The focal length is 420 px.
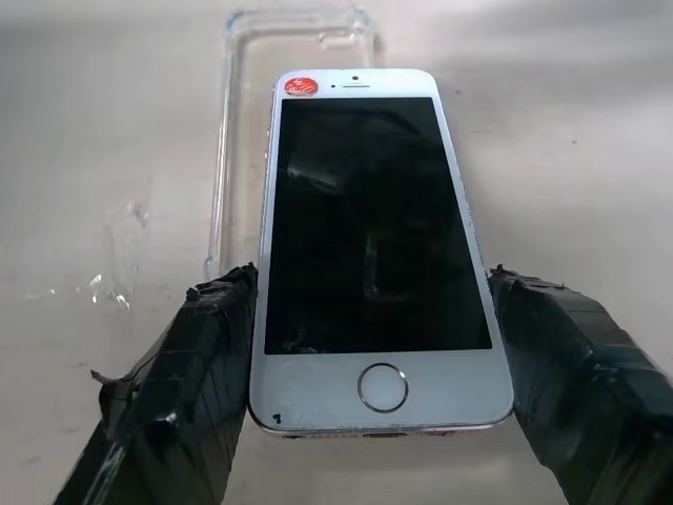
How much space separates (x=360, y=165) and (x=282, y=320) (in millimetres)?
51

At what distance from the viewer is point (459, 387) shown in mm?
82

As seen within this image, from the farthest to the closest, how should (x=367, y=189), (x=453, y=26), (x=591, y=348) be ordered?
(x=453, y=26) → (x=367, y=189) → (x=591, y=348)

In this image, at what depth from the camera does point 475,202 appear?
0.13 meters

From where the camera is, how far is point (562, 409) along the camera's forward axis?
6.6 centimetres

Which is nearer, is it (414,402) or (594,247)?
(414,402)

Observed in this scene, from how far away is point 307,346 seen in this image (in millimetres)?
87

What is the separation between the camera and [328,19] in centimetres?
16.7

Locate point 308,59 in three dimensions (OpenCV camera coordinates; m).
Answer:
(-0.009, -0.074, 0.158)

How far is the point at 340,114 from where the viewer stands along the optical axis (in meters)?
0.13

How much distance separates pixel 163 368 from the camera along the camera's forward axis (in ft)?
0.20

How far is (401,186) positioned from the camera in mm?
113

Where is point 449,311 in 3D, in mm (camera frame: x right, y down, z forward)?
(26, 13, 92)

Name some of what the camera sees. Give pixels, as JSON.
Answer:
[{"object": "clear plastic phone case", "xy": [226, 125]}]

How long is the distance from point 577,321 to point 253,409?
60mm

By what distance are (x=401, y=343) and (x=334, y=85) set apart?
0.09 m

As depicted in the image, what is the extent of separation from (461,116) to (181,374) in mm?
128

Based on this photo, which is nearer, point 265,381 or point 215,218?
point 265,381
